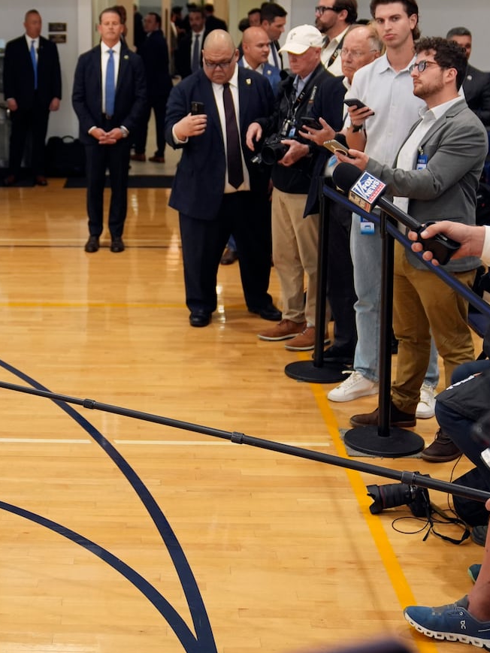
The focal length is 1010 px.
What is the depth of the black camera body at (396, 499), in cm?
400.8
